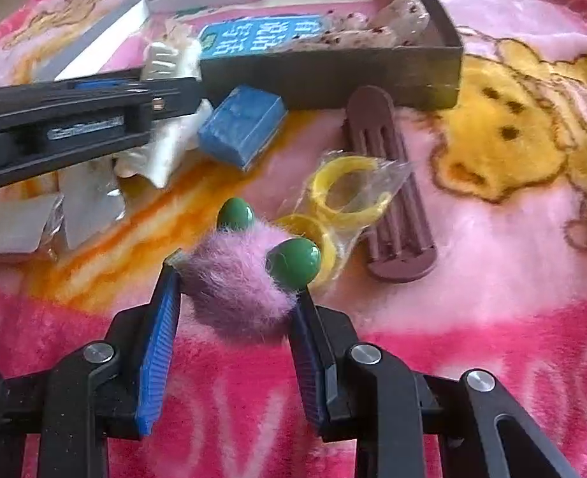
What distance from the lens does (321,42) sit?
0.762ft

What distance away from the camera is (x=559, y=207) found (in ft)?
0.546

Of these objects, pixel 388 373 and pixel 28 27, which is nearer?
pixel 388 373

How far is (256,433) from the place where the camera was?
0.132 meters

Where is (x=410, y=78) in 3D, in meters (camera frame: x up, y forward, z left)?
(0.088, 0.203, -0.069)

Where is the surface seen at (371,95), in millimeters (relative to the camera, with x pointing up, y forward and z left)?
(71, 188, -41)

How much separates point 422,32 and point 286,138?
115 mm

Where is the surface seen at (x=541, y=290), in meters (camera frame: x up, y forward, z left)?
(-0.026, 0.143, -0.107)

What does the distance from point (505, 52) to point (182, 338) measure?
298 mm

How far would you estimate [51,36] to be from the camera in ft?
1.402

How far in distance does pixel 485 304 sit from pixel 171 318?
11.9cm

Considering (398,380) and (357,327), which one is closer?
(398,380)

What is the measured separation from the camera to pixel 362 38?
19.8 cm

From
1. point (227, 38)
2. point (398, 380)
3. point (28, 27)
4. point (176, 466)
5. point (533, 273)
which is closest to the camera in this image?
point (398, 380)

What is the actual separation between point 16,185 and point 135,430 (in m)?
0.234

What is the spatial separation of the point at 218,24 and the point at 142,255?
0.255m

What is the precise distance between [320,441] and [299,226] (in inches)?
3.49

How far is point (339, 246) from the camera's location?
6.27 inches

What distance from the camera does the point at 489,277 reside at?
0.495 feet

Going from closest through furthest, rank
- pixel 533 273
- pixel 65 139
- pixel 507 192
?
pixel 65 139, pixel 533 273, pixel 507 192

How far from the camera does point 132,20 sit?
1.159 ft

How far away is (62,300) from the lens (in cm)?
16.7

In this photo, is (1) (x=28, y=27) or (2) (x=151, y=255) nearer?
(2) (x=151, y=255)
